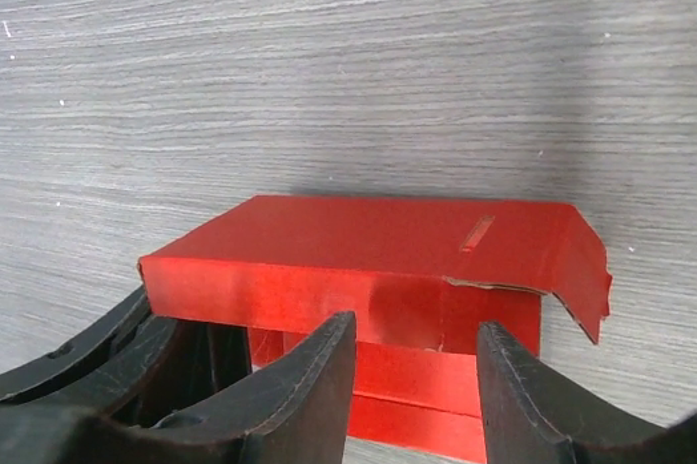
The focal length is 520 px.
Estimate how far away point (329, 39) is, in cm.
24.4
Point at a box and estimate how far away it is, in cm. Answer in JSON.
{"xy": [426, 269], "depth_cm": 16.3}
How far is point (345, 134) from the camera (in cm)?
25.2
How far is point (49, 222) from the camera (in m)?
0.379
